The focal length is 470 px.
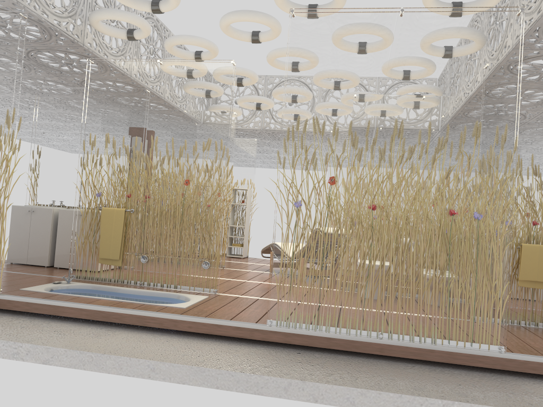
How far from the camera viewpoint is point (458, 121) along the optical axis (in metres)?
3.60

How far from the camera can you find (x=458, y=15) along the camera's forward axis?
11.9 ft

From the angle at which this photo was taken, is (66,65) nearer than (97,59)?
No

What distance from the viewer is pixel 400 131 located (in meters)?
3.67

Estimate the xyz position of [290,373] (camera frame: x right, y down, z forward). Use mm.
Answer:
(131, 1150, 3181)

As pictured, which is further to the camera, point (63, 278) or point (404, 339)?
point (63, 278)

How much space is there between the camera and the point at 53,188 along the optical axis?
6941 millimetres

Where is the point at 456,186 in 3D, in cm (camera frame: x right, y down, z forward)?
(141, -13, 358)

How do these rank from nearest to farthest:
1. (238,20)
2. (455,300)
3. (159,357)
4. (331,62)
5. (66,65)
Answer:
(159,357), (455,300), (331,62), (238,20), (66,65)

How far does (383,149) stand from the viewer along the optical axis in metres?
3.69

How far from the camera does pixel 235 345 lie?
3.78 metres

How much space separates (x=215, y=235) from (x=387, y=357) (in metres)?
2.30

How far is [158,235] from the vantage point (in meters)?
5.31

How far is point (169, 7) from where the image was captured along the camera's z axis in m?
4.93

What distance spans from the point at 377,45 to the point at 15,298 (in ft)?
12.5

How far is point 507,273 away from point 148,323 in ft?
9.43

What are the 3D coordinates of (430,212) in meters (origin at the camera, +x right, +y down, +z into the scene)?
(1.22, 0.07, 3.60)

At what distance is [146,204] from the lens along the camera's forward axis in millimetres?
5356

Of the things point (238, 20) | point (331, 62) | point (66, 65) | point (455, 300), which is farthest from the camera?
point (66, 65)

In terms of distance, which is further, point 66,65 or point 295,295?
point 66,65

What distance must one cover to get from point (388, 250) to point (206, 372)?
5.34 ft

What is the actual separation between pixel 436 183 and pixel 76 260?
4.09 metres

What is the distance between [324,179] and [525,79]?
2541mm
